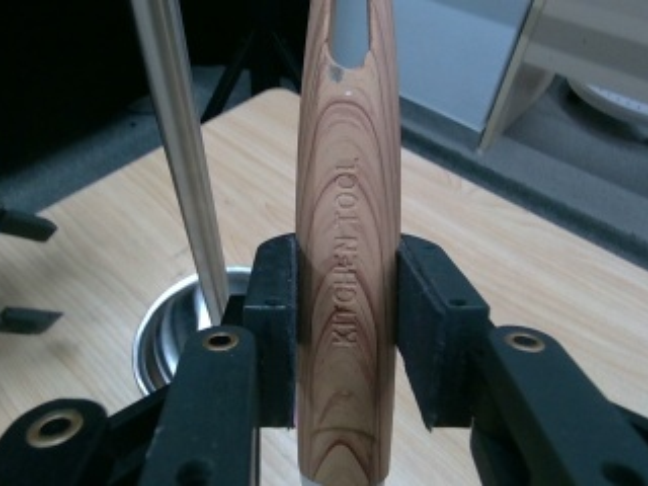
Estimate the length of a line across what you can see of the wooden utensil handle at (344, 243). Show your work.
Actual size: about 2.1 cm
Edges: (300, 243), (397, 243)
Size in the image = 397 - 300 = 97 px
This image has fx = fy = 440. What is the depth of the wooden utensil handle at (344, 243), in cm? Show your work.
Depth = focal length * actual size / size in the image = 440 * 2.1 / 97 = 9.5 cm
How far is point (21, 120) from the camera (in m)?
1.277
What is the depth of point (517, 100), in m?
1.489
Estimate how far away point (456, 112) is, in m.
1.484
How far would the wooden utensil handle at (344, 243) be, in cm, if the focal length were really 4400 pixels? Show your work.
Depth = focal length * actual size / size in the image = 4400 * 2.1 / 97 = 95.3 cm
